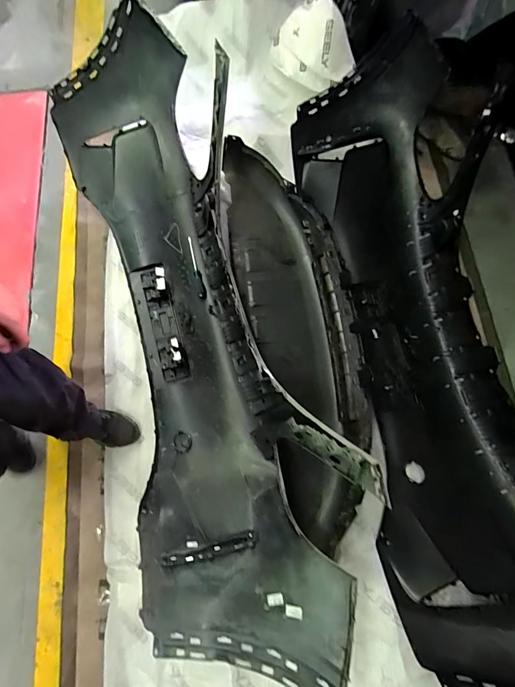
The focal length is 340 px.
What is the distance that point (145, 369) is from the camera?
119.4cm

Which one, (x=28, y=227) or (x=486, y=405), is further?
(x=28, y=227)

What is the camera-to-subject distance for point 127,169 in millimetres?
1333

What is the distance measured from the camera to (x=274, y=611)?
82.3cm

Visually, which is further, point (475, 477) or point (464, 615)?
point (475, 477)

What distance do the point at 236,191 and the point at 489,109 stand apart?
844 mm

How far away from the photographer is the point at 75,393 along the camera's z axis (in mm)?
944

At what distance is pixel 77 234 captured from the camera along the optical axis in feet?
4.54

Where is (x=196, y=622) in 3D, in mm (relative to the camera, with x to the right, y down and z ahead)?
(-159, 693, 800)

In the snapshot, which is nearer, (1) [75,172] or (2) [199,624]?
(2) [199,624]

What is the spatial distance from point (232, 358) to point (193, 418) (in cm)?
25.7

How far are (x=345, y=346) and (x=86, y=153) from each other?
125.0cm

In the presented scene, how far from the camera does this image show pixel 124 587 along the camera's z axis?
3.279 feet

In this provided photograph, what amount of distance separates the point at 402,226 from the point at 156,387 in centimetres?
114.0

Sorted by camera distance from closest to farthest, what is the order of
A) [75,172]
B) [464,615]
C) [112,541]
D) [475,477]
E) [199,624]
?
[199,624], [464,615], [112,541], [475,477], [75,172]

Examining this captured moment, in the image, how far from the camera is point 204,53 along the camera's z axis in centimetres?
151.5

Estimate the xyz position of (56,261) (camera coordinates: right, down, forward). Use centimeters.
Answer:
(-88.7, -35.3, 137.6)

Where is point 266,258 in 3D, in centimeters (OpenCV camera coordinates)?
(1.9, -33.4, 136.7)

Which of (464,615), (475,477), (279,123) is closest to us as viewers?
(464,615)

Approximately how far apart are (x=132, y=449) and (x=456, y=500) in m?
1.06

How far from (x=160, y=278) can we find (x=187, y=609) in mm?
1012

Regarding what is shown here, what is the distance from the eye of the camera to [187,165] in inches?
52.24

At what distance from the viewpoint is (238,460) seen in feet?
3.42
